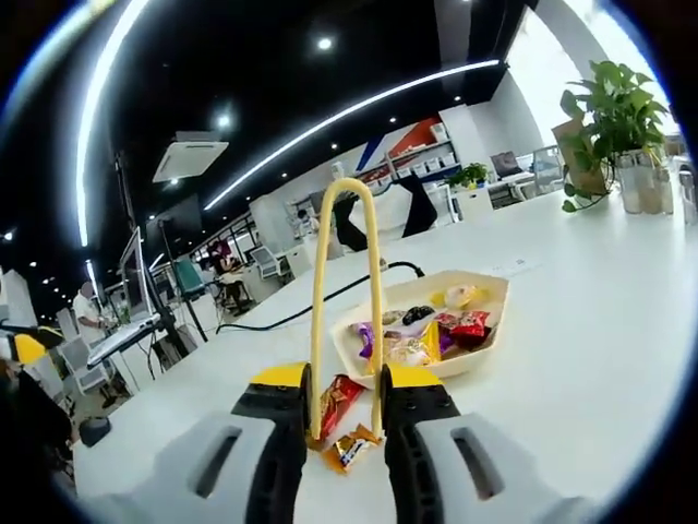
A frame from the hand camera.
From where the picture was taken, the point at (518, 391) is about 111 mm away.
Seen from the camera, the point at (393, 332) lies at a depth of 231 mm.
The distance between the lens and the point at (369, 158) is 4860 mm.
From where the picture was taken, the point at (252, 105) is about 2452 mm away.
